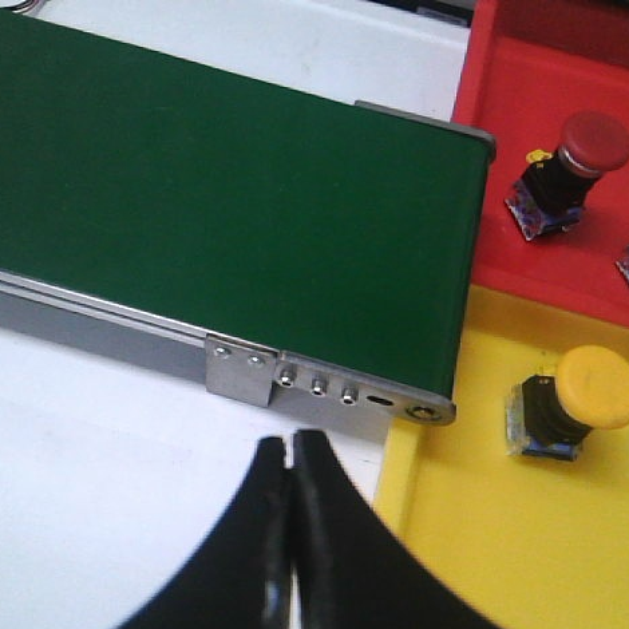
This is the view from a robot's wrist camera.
(1) Give me the range from the camera to the red tray @ (545,59).
Solution: The camera's distance to the red tray @ (545,59) comes out to 479 mm.
(2) How broad is the red button @ (594,139)?
Solution: To grasp the red button @ (594,139), the gripper must open about 37 mm.
(3) Not the pixel distance, the real one: how far is the red button @ (594,139) from the yellow tray @ (580,549)?
Solution: Between the red button @ (594,139) and the yellow tray @ (580,549), the distance is 206 mm.
(4) What's the length of the vector from the red tray @ (545,59) to the yellow button @ (598,387)?
Solution: The segment joining the red tray @ (545,59) and the yellow button @ (598,387) has a length of 292 mm.
